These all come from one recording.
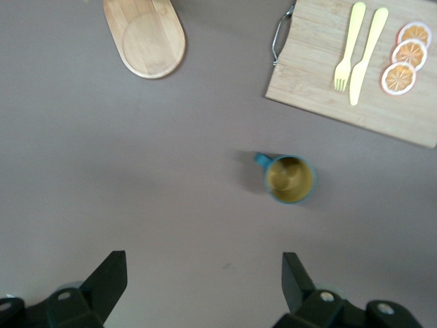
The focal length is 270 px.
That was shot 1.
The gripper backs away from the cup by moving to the left.
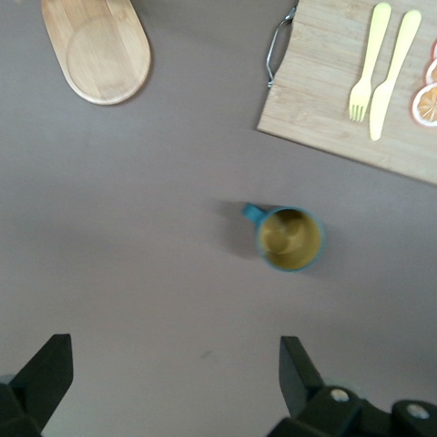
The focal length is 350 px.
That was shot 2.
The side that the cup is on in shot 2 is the right.
